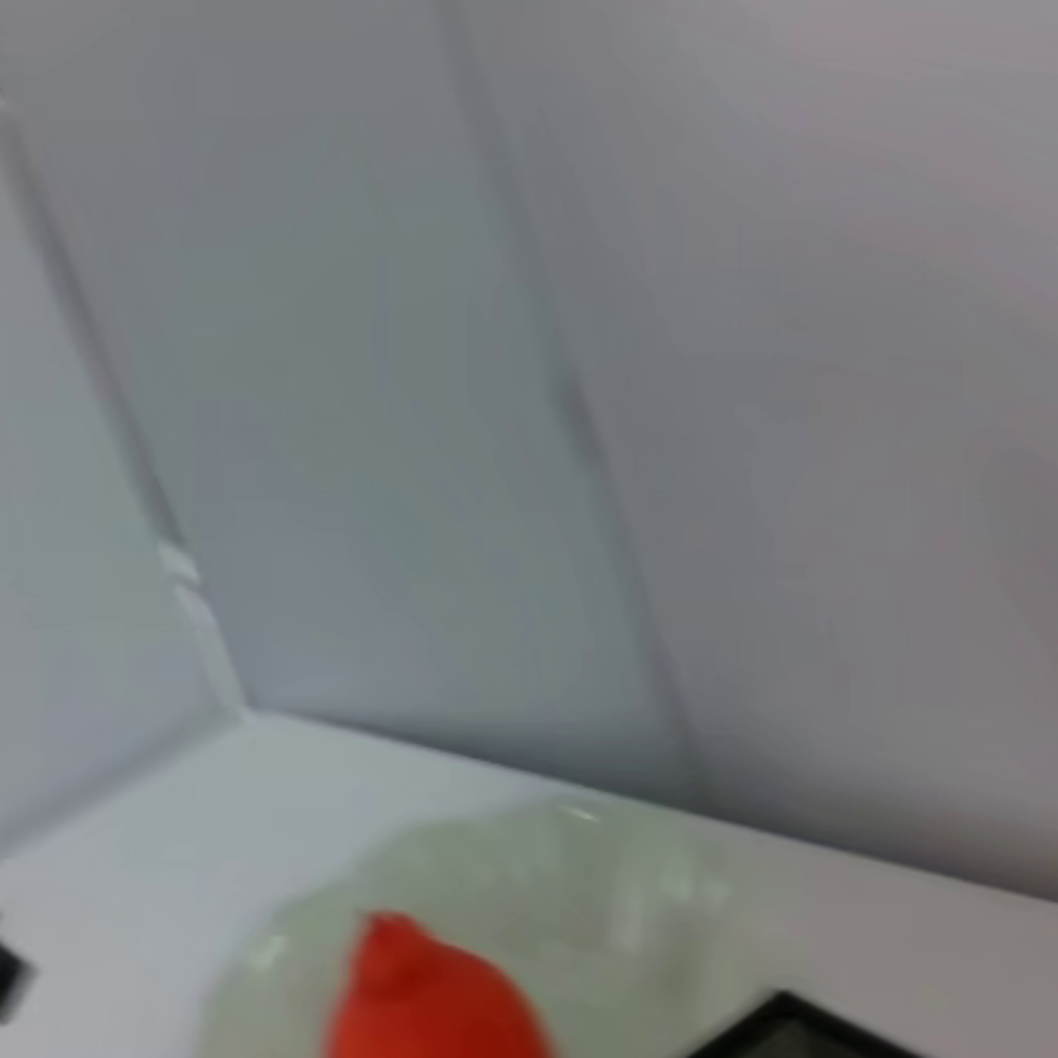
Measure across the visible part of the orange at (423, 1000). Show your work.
Real size ≈ 6.6 cm
Edges: (341, 1000), (525, 1000)
Apparent size = 525 - 341 = 184 px
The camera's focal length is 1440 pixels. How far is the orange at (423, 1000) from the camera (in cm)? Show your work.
Depth = focal length · real size / apparent size = 1440 · 6.6 / 184 = 51.7 cm
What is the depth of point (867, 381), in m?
0.540
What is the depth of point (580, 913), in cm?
60.4
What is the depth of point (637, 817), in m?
0.651
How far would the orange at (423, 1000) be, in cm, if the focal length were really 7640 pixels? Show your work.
Depth = focal length · real size / apparent size = 7640 · 6.6 / 184 = 274.0 cm
